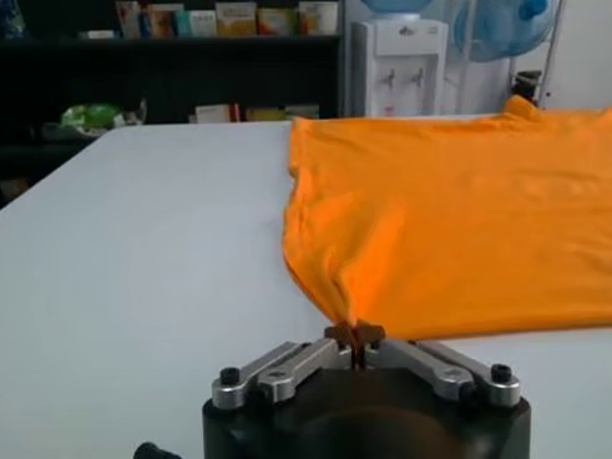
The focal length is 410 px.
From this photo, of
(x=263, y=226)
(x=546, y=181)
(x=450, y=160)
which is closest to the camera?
(x=263, y=226)

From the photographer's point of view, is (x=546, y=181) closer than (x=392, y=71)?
Yes

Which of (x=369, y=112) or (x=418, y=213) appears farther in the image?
(x=369, y=112)

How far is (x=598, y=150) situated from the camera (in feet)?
1.428

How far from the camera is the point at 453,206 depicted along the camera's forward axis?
34.0 cm

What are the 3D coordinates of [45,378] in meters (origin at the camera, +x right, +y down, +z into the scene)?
(-0.128, 0.073, 0.208)

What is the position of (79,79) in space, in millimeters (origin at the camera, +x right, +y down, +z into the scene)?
(-954, -632, 1787)

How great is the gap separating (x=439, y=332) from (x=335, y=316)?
57 millimetres

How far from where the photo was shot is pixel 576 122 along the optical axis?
1.689ft

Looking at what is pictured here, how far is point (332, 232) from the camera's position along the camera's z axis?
0.310 meters

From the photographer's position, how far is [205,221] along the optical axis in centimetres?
33.9

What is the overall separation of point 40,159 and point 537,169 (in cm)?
211.9

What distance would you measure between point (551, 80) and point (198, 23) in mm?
1626

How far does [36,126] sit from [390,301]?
1.907 metres

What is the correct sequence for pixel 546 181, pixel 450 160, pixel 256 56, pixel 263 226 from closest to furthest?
pixel 263 226 → pixel 546 181 → pixel 450 160 → pixel 256 56

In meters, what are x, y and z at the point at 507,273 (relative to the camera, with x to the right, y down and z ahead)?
(0.131, 0.029, 0.257)

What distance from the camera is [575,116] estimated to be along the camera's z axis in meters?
0.534

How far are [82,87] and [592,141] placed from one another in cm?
193.0

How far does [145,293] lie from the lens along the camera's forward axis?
0.860 feet

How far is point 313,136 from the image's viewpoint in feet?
1.660

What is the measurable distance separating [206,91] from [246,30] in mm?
337

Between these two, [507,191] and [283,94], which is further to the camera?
[283,94]

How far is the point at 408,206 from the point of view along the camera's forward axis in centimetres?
34.2
